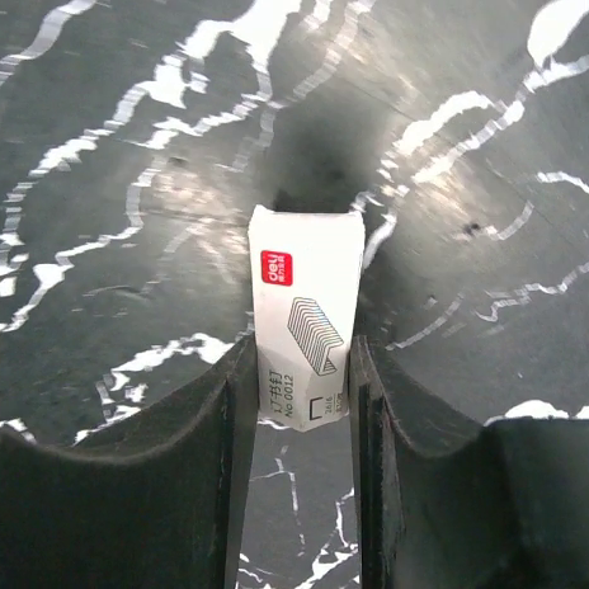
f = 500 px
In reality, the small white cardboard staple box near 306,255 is 1.0 inches wide.
